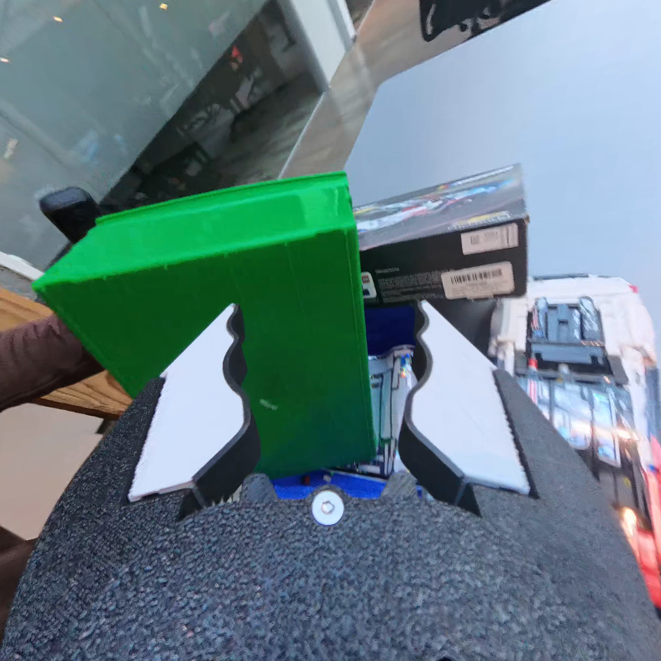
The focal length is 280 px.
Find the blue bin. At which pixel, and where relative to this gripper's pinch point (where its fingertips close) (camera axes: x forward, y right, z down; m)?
[389, 322], offset (0.204, 0.077, 0.003)

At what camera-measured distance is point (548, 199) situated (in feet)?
1.314

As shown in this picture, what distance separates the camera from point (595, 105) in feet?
1.436

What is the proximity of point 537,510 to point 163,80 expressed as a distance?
114.13 inches

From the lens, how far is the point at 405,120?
0.691m

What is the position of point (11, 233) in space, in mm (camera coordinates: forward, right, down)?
(1409, -1622, -494)

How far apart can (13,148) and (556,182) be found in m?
2.288

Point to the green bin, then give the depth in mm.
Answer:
(268,286), 159 mm

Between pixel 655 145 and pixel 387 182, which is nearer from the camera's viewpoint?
pixel 655 145

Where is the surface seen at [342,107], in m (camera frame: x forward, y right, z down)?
(2.902, 0.128, -2.337)

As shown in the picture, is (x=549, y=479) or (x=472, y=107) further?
(x=472, y=107)

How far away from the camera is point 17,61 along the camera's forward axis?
1.402 metres

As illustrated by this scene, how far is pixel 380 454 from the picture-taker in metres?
0.335

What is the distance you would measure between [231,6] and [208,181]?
1.937 metres

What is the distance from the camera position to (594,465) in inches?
8.14

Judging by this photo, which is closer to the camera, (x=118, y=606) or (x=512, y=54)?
(x=118, y=606)

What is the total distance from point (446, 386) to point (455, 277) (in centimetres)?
19.0

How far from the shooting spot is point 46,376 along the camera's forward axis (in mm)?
387

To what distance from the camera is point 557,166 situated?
0.419 metres
